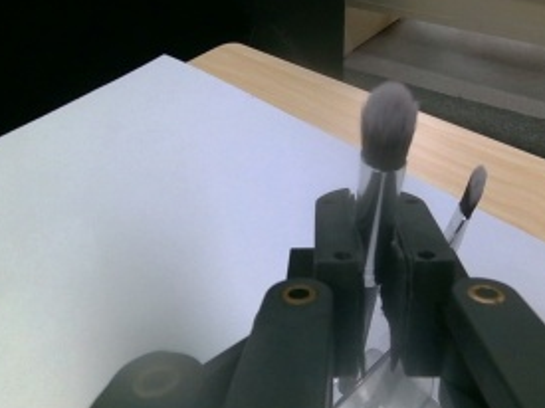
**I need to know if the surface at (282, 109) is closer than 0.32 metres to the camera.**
No

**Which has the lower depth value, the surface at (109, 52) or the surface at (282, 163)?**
The surface at (282, 163)

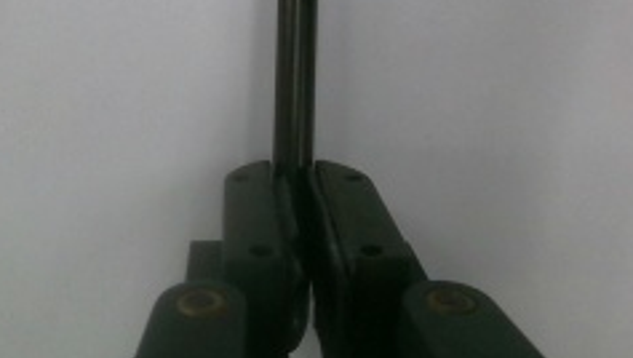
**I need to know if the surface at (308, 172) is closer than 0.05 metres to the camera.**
No

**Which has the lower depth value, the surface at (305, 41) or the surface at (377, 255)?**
The surface at (377, 255)

